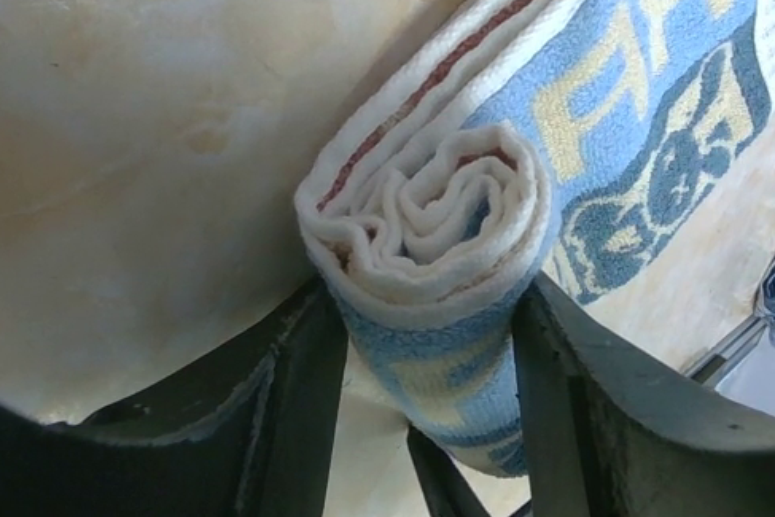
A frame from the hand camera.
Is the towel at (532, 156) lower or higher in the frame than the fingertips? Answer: Higher
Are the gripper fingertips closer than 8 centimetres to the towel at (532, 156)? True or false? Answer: True
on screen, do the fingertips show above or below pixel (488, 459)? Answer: Above
